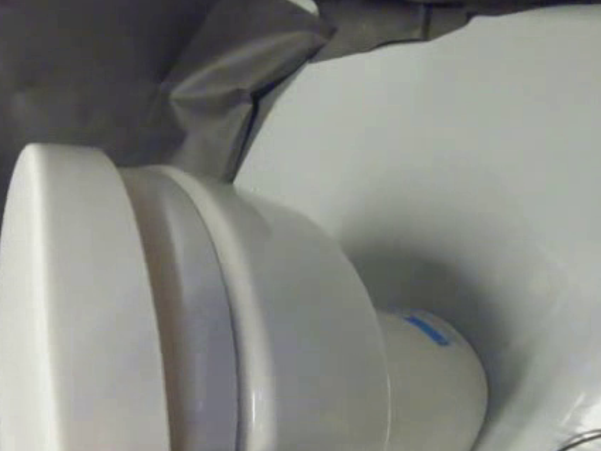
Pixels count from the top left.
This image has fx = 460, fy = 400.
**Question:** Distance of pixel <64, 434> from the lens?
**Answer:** 10.9cm

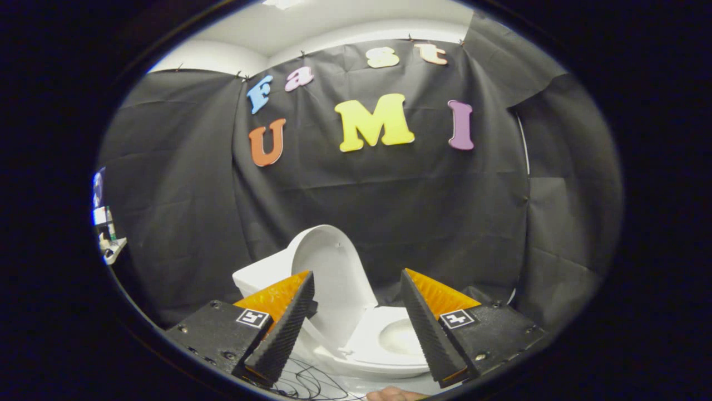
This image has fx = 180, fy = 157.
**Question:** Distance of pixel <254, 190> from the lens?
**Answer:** 104.6cm

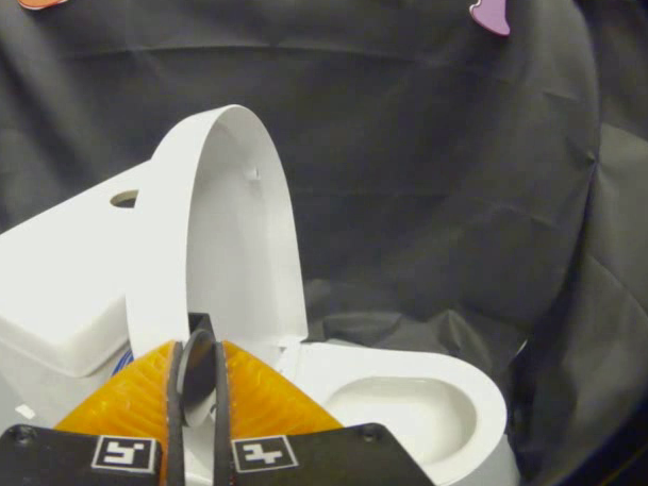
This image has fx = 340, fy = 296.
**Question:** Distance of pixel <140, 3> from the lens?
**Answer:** 54.7cm

